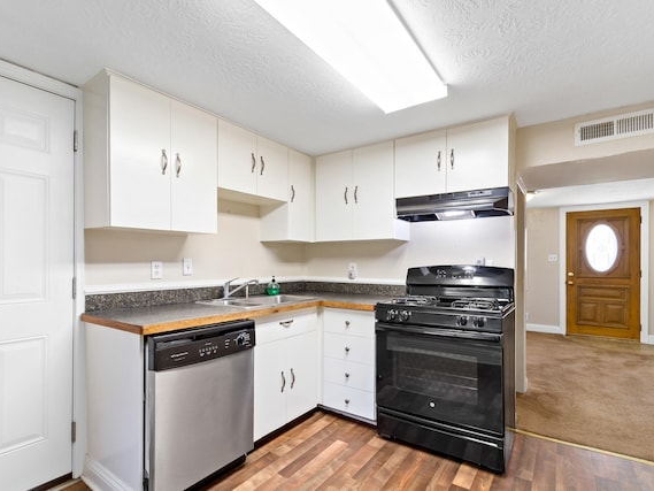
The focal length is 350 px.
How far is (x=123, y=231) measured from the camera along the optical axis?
217 centimetres

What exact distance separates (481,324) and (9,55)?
280cm

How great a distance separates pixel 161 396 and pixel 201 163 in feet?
4.55

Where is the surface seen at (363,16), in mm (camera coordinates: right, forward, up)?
(148, 1411, 924)

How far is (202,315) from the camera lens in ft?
6.06

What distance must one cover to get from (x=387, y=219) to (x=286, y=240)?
35.6 inches

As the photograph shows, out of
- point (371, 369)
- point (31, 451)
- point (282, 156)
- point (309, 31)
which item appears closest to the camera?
point (309, 31)

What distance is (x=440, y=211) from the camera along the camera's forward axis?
102 inches

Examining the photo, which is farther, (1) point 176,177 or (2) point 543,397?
(2) point 543,397

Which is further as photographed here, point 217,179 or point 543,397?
point 543,397

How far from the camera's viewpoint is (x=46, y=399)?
6.09 ft

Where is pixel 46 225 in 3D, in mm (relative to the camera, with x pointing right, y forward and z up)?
(-1521, 1878, 106)

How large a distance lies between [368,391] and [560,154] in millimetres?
2203

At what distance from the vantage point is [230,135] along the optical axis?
2.48 metres

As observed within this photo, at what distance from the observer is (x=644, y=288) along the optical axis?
17.5 ft

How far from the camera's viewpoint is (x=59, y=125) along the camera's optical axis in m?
1.93

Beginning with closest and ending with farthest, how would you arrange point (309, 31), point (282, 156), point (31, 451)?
point (309, 31) → point (31, 451) → point (282, 156)

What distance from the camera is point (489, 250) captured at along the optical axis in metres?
2.68

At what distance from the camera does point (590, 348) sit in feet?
16.1

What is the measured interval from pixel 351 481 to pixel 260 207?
2.17m

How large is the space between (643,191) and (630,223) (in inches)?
41.2

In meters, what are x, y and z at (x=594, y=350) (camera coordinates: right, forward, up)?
(3.69, 4.85, -1.44)

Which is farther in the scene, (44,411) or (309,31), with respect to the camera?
(44,411)
